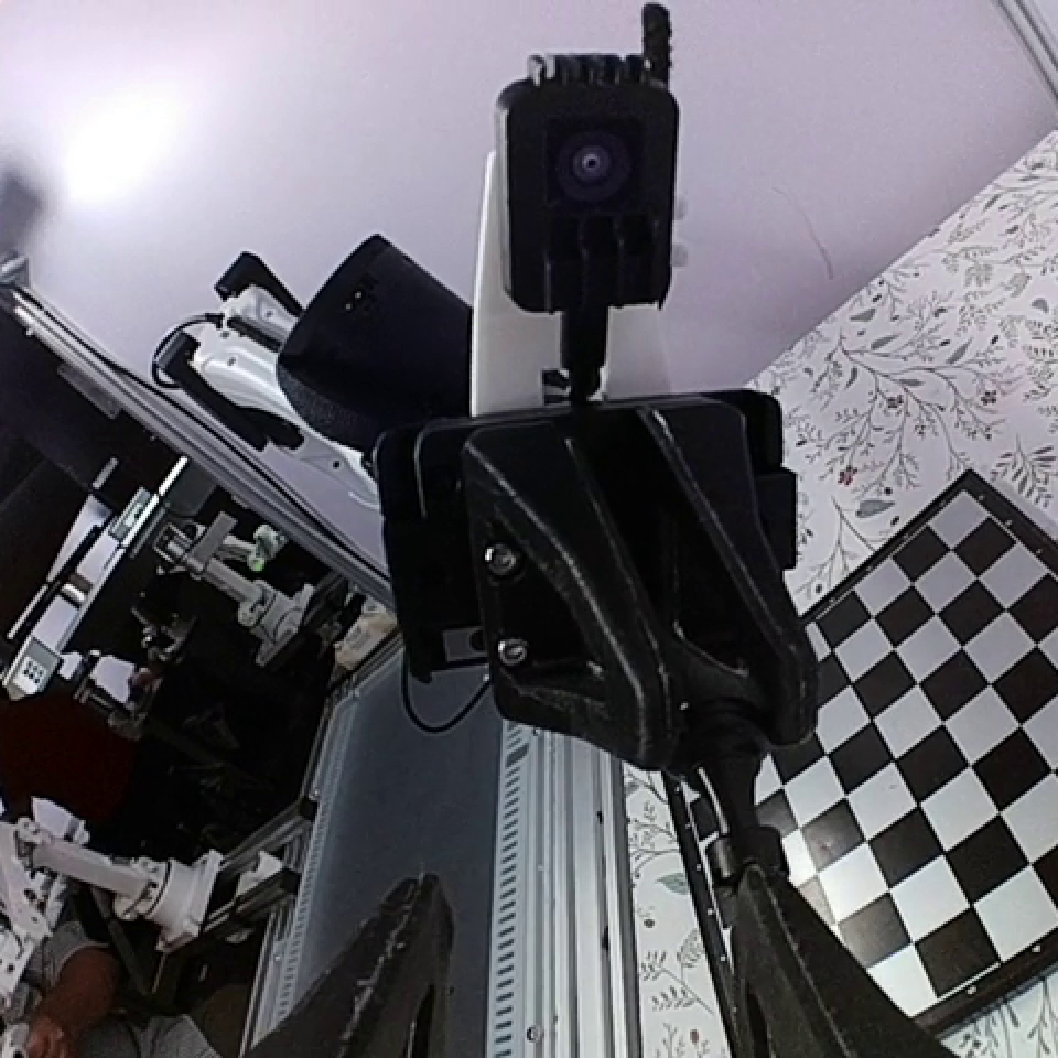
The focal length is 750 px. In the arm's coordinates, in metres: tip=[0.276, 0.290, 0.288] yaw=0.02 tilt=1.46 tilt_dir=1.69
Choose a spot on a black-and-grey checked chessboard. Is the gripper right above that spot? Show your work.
Black-and-grey checked chessboard: at (1010, 772)
Where the gripper would land: below the picture
Gap right in the picture ≈ 0.031 m
Gap up in the picture ≈ 0.134 m
Picture right, in the arm's axes = (cos(yaw), sin(yaw)) = (cos(0.02), sin(0.02)) = (1.000, 0.020)
Picture up, in the arm's axes = (-sin(yaw), cos(yaw)) = (-0.020, 1.000)
Move = gap right * picture right + gap up * picture up = 0.031 * (1.000, 0.020) + 0.134 * (-0.020, 1.000) = (0.028, 0.135) m
New position = tip + move = (0.276, 0.290) + (0.028, 0.135) = (0.304, 0.425) m
Distance to move = sqrt(0.028^2 + 0.135^2) = 0.138 m
Lined up (within 0.02 m)? 0.138 >= 0.02, so no
